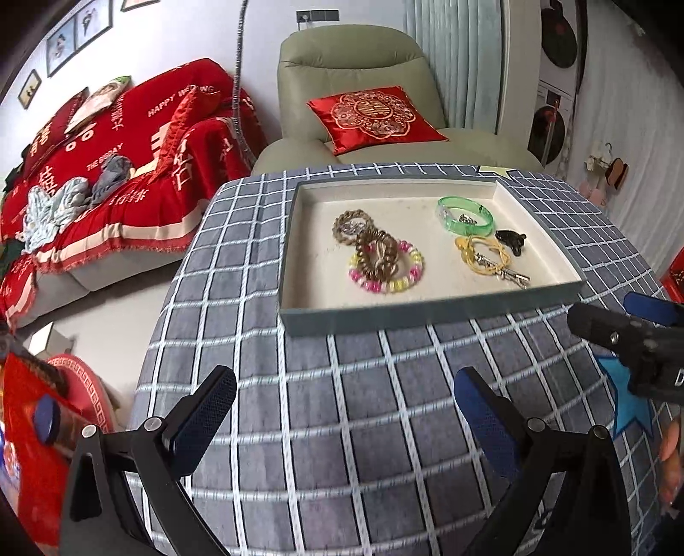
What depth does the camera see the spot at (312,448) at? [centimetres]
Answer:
15 centimetres
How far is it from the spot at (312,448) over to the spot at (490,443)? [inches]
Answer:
5 inches
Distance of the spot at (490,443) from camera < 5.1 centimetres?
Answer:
nope
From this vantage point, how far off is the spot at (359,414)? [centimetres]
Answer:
16 centimetres
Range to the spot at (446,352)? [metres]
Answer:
0.19 metres
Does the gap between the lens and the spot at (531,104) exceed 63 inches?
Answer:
nope
